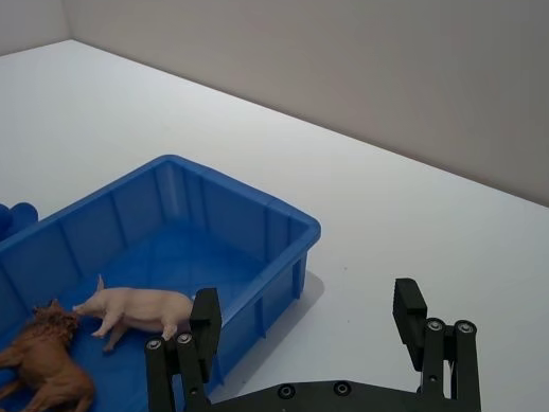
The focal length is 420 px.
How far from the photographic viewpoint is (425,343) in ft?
0.470

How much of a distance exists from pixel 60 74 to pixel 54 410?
0.626m

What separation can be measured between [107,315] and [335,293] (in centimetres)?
18.0

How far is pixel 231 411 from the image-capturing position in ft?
0.361

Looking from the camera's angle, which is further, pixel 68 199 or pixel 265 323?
pixel 68 199

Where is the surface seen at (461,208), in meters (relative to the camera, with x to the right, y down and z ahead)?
(0.207, 0.002, 0.451)

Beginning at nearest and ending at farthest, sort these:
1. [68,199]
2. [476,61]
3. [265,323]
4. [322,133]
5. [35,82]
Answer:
[265,323] < [476,61] < [68,199] < [322,133] < [35,82]

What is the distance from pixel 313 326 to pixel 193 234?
15.1cm

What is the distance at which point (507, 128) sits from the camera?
445 mm

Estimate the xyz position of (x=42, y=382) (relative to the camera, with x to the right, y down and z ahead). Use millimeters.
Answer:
(-144, 110, 271)

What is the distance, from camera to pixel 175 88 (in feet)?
2.286

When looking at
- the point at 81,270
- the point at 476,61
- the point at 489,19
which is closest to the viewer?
the point at 81,270

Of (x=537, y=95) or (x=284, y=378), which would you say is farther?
(x=537, y=95)

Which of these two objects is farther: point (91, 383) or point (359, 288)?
point (359, 288)

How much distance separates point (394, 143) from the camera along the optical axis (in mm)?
543

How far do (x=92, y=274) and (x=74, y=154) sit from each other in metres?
0.229

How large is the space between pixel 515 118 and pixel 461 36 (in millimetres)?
106

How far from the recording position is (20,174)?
50.5cm

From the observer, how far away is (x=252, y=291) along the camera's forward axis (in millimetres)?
273

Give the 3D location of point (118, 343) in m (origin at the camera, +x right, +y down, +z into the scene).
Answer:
(-0.117, 0.103, 0.321)

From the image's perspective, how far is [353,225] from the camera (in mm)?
430

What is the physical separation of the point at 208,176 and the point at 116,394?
18.2 centimetres

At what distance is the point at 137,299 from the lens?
31.8 centimetres
